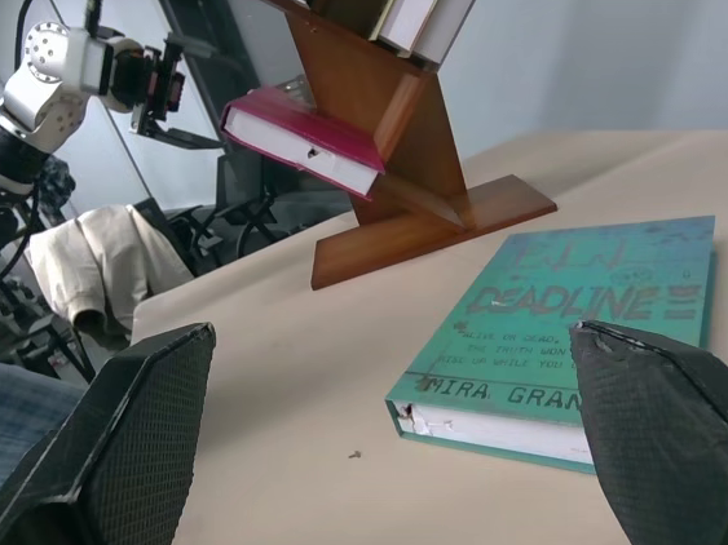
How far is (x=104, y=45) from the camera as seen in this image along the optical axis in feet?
1.45

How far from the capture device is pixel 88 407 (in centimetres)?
6.5

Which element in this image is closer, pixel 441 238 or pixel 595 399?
pixel 595 399

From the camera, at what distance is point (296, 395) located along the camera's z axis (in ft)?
1.35

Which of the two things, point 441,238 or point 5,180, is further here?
point 441,238

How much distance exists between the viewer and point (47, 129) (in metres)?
0.46

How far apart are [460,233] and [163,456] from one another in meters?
0.54

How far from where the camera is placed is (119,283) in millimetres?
1425

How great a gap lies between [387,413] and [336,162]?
0.832ft

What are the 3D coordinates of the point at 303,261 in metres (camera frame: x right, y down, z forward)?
(-0.085, -0.015, 0.721)

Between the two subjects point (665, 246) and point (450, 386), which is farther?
point (665, 246)

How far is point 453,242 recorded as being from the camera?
1.915 ft

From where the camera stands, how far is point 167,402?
75 mm

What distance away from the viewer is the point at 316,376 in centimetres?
42.9

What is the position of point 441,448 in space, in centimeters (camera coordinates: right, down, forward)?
(4.8, 10.8, 30.9)

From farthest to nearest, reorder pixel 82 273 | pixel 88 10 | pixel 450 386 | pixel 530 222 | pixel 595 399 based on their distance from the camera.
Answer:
pixel 82 273 → pixel 530 222 → pixel 88 10 → pixel 450 386 → pixel 595 399

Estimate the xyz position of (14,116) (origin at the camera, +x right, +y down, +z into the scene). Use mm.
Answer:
(-319, -143, 455)

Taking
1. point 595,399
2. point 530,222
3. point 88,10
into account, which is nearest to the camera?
point 595,399

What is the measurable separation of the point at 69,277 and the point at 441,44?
126.8cm

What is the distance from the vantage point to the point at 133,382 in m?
0.07

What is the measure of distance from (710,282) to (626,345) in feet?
1.16

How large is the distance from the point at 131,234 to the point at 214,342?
59.68 inches

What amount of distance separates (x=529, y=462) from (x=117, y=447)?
26.1cm
